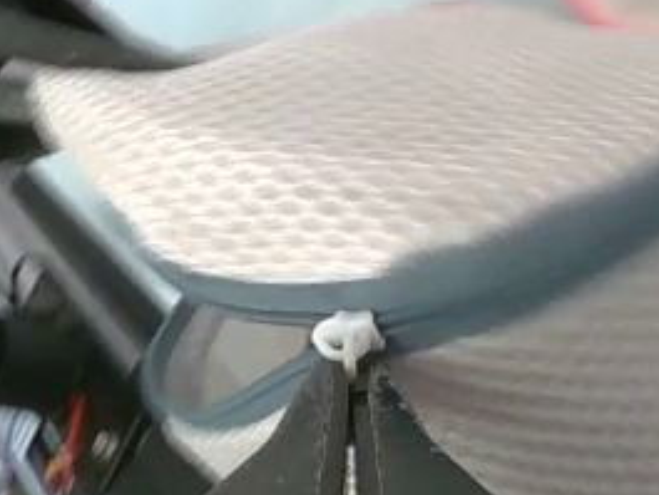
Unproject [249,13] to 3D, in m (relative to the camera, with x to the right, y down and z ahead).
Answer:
(-0.051, -0.152, 0.639)

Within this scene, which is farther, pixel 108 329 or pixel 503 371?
pixel 108 329

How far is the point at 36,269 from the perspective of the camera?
730mm

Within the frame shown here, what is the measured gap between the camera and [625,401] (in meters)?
0.16

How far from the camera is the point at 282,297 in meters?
0.14

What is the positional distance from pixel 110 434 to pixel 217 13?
0.29m

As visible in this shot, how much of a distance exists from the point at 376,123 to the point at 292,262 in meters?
0.03

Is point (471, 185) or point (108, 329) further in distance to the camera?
point (108, 329)

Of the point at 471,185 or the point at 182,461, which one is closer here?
the point at 471,185

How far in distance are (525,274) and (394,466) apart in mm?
50

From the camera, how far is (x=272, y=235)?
0.486 ft

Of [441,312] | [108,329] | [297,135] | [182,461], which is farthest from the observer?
[108,329]

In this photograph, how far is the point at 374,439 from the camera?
0.11m

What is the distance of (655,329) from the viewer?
0.527 feet

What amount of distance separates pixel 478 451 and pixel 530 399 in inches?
0.47

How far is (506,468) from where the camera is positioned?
0.14m

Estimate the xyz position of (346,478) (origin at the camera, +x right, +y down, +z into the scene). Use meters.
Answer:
(0.002, 0.023, 0.097)

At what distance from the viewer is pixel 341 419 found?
0.376ft

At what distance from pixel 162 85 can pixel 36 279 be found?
58.1 cm

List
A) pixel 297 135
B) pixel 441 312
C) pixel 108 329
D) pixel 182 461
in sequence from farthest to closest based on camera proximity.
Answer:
pixel 108 329 → pixel 182 461 → pixel 297 135 → pixel 441 312

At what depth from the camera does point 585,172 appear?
150 mm

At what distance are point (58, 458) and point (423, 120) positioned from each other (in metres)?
0.54

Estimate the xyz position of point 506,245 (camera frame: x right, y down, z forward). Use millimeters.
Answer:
(25, 0, 139)
